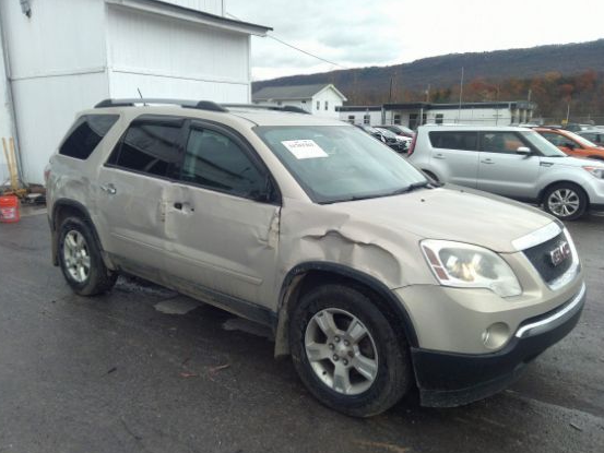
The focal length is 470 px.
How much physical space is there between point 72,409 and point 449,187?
3.17 m

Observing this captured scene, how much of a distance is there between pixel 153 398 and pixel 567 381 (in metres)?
2.79

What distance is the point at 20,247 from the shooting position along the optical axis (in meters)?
6.76

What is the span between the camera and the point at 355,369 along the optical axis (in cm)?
283

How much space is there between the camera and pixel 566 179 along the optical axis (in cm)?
893

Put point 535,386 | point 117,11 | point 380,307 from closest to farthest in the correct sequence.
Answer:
point 380,307 → point 535,386 → point 117,11

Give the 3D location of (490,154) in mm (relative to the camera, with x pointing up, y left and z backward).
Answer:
(1465, -3837, -9638)

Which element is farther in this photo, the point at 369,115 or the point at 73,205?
the point at 369,115

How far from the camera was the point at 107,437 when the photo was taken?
8.72ft

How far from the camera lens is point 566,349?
3.74m

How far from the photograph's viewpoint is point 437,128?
10.4 meters

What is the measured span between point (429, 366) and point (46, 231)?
722cm

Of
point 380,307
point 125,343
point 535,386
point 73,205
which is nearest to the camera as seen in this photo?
point 380,307

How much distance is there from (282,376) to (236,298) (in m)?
0.63

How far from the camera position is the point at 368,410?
276 cm

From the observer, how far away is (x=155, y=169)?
386 cm

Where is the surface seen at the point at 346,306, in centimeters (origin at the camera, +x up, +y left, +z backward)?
(-46, -26, -275)

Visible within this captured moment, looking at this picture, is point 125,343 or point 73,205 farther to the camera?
point 73,205

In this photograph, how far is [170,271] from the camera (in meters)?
3.78

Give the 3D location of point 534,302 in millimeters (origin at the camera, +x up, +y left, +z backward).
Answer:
(-414, -1259, -2573)

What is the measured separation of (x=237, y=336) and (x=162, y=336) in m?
0.62

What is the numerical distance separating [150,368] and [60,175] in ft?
8.04

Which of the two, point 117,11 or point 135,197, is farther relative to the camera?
point 117,11
